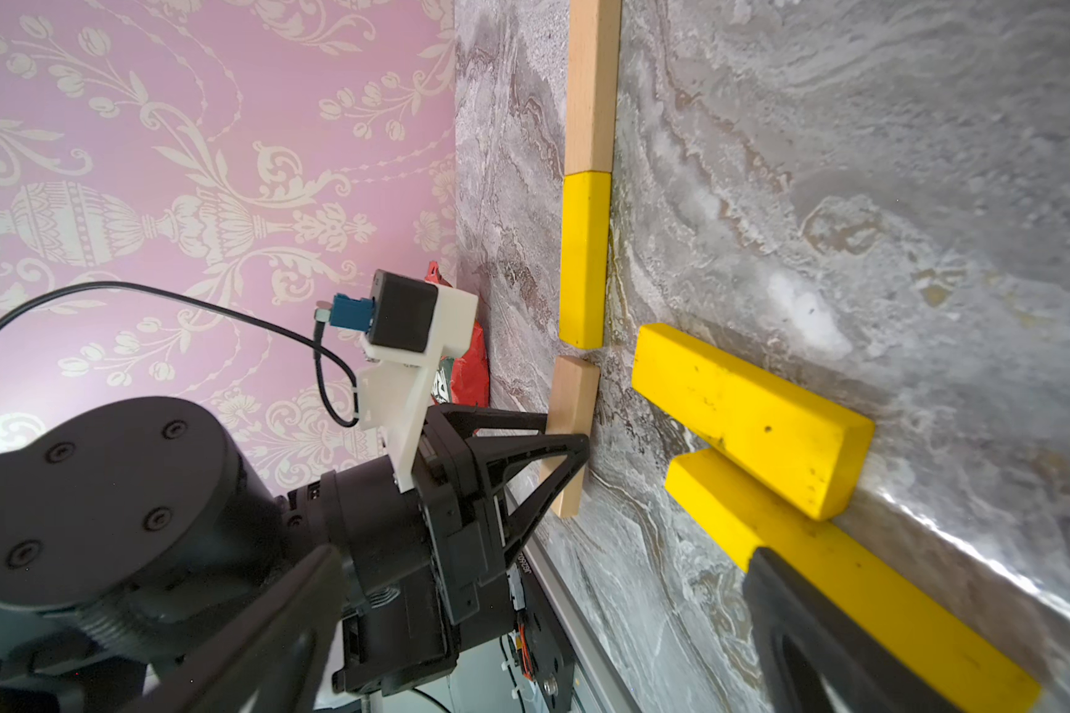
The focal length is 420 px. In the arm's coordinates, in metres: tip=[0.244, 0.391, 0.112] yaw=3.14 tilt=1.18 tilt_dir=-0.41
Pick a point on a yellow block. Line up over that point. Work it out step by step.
Yellow block: pixel (799, 441)
Where the gripper would land: (786, 501)
Gap right in the picture: about 0.004 m
Gap up in the picture: about 0.019 m
Picture right, in the arm's axes = (cos(yaw), sin(yaw)) = (cos(3.14), sin(3.14)) = (-1.000, 0.002)
Picture up, in the arm's axes = (-sin(yaw), cos(yaw)) = (-0.002, -1.000)
Move = gap right * picture right + gap up * picture up = 0.004 * (-1.000, 0.002) + 0.019 * (-0.002, -1.000) = (-0.004, -0.019) m
Target = tip + move = (0.244, 0.391) + (-0.004, -0.019) = (0.240, 0.372) m
Length of the move = sqrt((-0.004)^2 + (-0.019)^2) = 0.019 m
Lined up before the move (within 0.02 m)? 0.019 < 0.02, so yes
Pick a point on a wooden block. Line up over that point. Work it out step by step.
Wooden block: pixel (594, 28)
Where the gripper would land: (786, 501)
Gap right in the picture: about -0.105 m
Gap up in the picture: about 0.183 m
Picture right, in the arm's axes = (cos(yaw), sin(yaw)) = (cos(3.14), sin(3.14)) = (-1.000, 0.002)
Picture up, in the arm's axes = (-sin(yaw), cos(yaw)) = (-0.002, -1.000)
Move = gap right * picture right + gap up * picture up = -0.105 * (-1.000, 0.002) + 0.183 * (-0.002, -1.000) = (0.105, -0.183) m
Target = tip + move = (0.244, 0.391) + (0.105, -0.183) = (0.349, 0.208) m
Length of the move = sqrt(0.105^2 + (-0.183)^2) = 0.211 m
Lined up before the move (within 0.02 m)? 0.211 >= 0.02, so no
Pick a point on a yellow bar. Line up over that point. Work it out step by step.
Yellow bar: pixel (585, 187)
Where the gripper would land: (786, 501)
Gap right in the picture: about -0.115 m
Gap up in the picture: about 0.114 m
Picture right, in the arm's axes = (cos(yaw), sin(yaw)) = (cos(3.14), sin(3.14)) = (-1.000, 0.002)
Picture up, in the arm's axes = (-sin(yaw), cos(yaw)) = (-0.002, -1.000)
Move = gap right * picture right + gap up * picture up = -0.115 * (-1.000, 0.002) + 0.114 * (-0.002, -1.000) = (0.115, -0.114) m
Target = tip + move = (0.244, 0.391) + (0.115, -0.114) = (0.359, 0.277) m
Length of the move = sqrt(0.115^2 + (-0.114)^2) = 0.162 m
Lined up before the move (within 0.02 m)? 0.162 >= 0.02, so no
